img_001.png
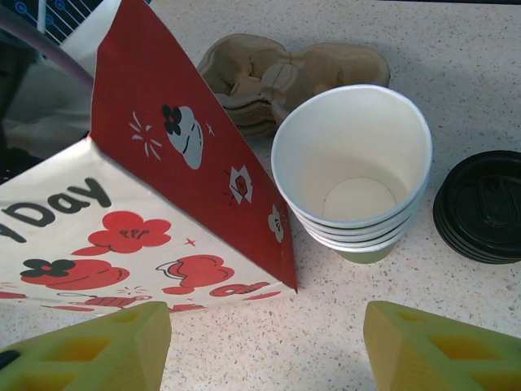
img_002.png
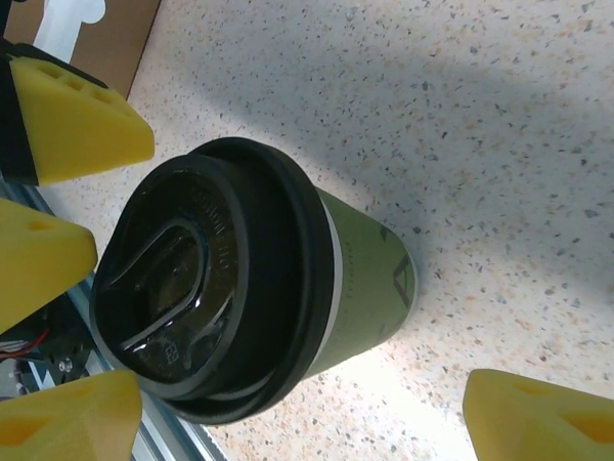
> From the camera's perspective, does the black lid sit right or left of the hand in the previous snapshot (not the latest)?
right
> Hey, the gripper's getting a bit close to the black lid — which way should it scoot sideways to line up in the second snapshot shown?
left
